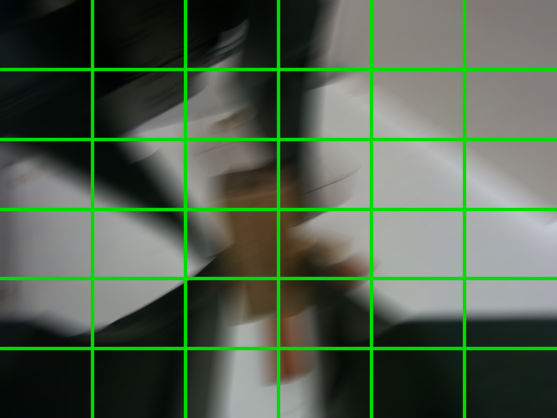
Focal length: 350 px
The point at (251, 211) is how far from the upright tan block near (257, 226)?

7 millimeters

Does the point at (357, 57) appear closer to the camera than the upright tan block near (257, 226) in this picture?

nope

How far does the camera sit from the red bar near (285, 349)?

354 millimeters

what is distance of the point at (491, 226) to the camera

505 millimeters

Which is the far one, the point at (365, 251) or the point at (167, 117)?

the point at (167, 117)

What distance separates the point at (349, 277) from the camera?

410 millimeters

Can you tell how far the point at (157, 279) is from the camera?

420 millimeters

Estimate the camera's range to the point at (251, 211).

131 millimeters

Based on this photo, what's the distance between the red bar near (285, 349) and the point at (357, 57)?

661 millimeters

